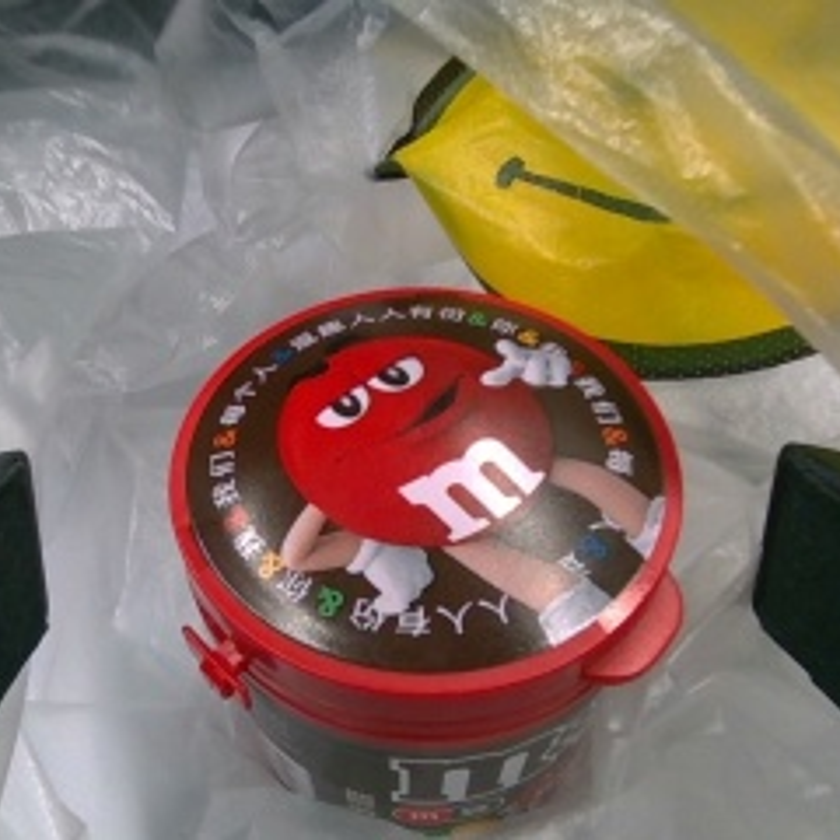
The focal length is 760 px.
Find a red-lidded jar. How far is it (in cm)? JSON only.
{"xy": [428, 481], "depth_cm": 9.1}
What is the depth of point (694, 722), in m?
0.144
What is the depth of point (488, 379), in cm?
10.1
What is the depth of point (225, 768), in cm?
14.4
